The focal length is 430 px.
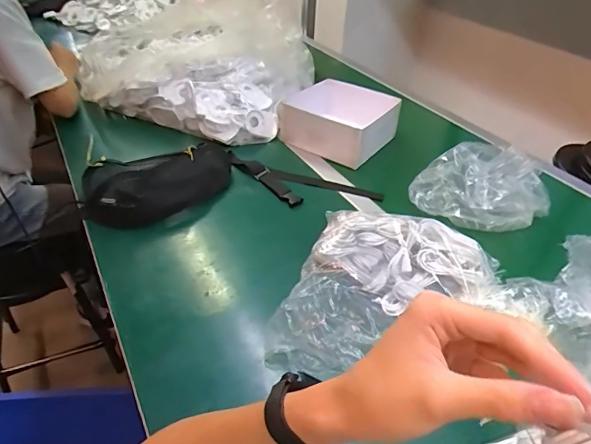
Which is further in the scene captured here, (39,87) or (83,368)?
(83,368)

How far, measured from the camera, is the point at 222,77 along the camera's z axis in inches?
39.85

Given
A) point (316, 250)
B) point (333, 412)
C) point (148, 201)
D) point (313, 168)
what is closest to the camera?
point (333, 412)

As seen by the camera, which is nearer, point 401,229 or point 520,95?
point 401,229

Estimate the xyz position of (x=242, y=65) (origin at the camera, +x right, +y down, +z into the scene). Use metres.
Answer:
(-0.127, -0.376, 1.028)

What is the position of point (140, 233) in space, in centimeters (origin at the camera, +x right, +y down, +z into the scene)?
(-27.3, 2.1, 75.7)

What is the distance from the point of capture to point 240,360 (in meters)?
0.548

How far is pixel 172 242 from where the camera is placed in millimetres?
734

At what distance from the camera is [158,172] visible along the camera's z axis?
819 millimetres

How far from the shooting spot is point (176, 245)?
0.728 metres

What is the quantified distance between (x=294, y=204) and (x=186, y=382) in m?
0.384

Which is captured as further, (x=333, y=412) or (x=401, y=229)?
(x=401, y=229)

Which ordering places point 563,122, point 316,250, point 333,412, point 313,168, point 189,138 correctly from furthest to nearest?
point 563,122
point 189,138
point 313,168
point 316,250
point 333,412

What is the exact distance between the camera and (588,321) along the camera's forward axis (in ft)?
1.770

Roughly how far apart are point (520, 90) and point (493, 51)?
0.609 feet

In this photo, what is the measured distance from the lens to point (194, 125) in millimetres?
1017

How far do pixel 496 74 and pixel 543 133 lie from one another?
0.286 metres

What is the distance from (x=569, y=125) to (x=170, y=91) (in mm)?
1408

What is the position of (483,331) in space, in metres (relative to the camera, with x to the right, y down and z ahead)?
(0.098, 0.057, 0.223)

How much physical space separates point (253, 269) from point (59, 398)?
0.783 m

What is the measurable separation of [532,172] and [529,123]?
1052mm

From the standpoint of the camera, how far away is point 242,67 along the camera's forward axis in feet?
3.373

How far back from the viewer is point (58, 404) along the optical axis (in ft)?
3.595
